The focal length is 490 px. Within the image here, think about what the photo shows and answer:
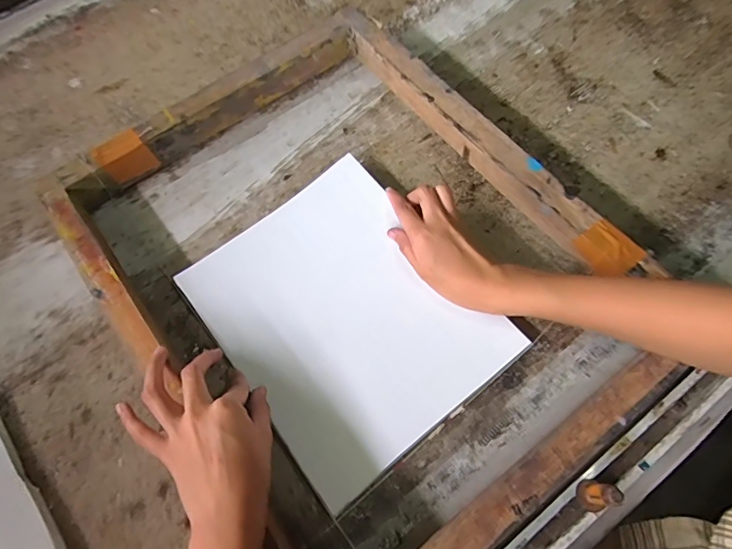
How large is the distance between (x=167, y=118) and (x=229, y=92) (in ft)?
0.231

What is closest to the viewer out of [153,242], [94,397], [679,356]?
[679,356]

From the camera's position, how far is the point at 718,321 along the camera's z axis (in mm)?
325

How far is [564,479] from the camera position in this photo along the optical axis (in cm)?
35.1

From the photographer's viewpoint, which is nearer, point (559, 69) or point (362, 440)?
point (362, 440)

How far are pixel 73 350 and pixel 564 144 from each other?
54.4cm

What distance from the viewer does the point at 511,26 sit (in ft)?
2.000

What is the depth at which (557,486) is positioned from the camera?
0.350 metres

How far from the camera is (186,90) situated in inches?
23.49

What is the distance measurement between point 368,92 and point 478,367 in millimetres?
348

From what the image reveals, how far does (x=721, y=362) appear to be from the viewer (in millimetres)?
340

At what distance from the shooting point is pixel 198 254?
1.653 ft

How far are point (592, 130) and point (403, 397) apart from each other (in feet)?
1.194

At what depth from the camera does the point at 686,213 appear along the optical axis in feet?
1.601

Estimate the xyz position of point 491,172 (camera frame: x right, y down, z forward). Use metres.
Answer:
(0.126, -0.103, 0.491)

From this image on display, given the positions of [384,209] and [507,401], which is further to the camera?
[384,209]

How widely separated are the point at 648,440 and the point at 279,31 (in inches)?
23.84

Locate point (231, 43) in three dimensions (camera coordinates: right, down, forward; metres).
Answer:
(-0.173, -0.296, 0.623)

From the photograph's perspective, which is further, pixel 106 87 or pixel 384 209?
pixel 106 87

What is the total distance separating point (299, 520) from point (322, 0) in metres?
0.615

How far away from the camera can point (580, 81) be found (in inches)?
22.21

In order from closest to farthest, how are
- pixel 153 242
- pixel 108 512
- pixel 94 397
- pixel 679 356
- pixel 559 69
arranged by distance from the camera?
1. pixel 679 356
2. pixel 108 512
3. pixel 94 397
4. pixel 153 242
5. pixel 559 69

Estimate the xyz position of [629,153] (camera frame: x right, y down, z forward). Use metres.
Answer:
(0.284, -0.130, 0.524)
